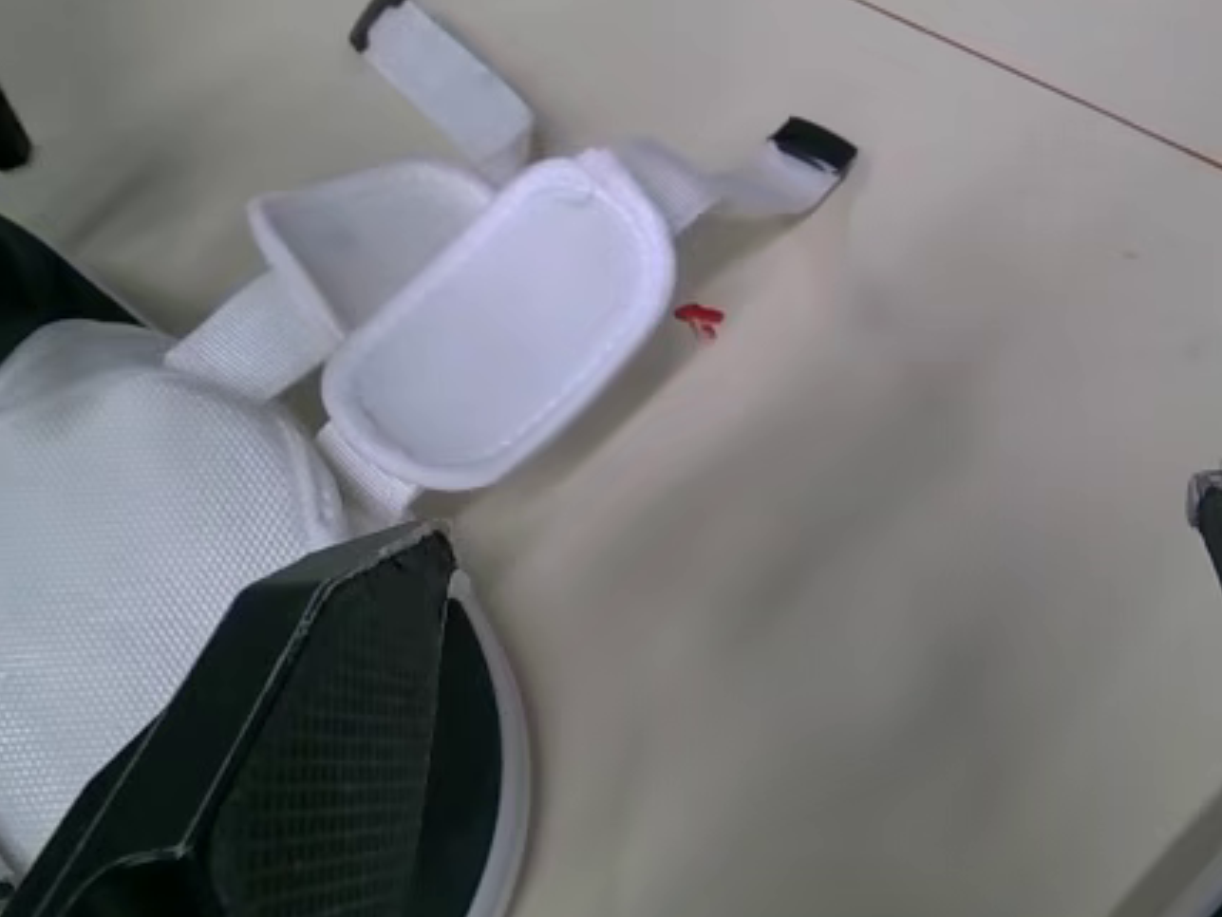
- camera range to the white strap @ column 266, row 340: 22 cm
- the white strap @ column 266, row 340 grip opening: 2 cm
